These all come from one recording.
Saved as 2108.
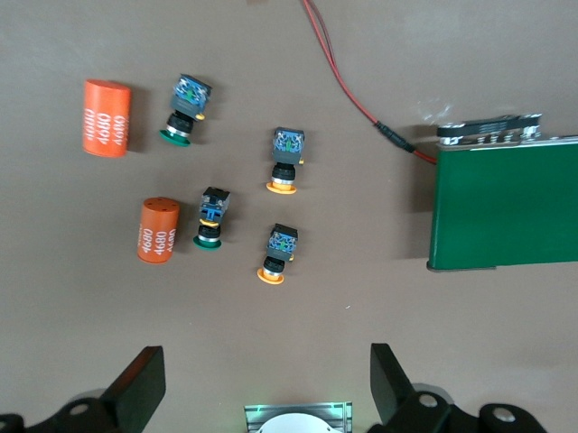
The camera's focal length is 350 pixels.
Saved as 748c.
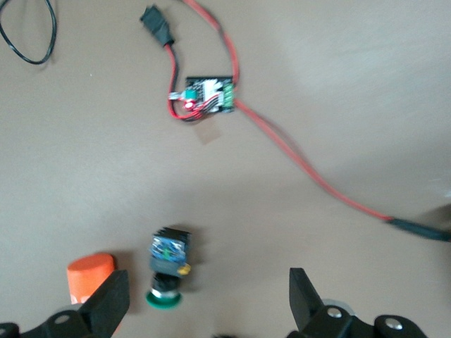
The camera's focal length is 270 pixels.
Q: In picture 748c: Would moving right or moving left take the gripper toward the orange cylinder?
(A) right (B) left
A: B
